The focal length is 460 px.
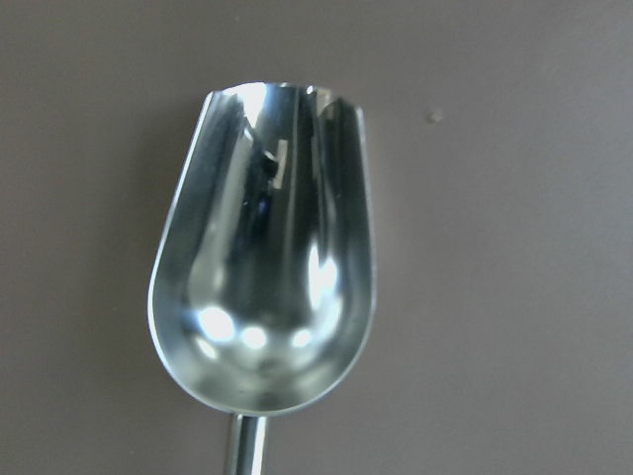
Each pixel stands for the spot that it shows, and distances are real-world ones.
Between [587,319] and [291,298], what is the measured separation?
146 millimetres

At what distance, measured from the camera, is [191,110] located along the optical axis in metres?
0.222

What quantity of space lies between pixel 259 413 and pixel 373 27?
0.180 m

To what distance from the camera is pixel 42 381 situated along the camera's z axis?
0.806ft

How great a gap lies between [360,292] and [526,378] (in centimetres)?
9.8

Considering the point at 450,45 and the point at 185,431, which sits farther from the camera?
the point at 185,431

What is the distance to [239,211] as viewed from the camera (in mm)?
210

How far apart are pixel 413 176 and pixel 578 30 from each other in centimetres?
9.8

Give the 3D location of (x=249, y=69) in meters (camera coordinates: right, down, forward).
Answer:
(-0.032, -0.079, 0.219)

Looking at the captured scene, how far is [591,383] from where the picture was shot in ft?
0.748

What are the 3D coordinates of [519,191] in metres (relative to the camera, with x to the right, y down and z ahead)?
(0.097, -0.021, 0.219)

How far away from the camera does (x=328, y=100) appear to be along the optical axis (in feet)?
0.703

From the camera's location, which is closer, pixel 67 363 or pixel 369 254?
pixel 369 254

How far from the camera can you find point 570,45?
8.21 inches

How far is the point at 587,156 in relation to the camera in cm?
21.5

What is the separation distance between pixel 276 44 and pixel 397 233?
107mm

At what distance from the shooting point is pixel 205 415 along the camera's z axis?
243 millimetres

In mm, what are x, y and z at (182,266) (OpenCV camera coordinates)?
(-61, 14, 207)

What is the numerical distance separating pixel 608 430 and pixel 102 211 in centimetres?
27.9

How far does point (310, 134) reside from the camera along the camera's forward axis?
21.2cm
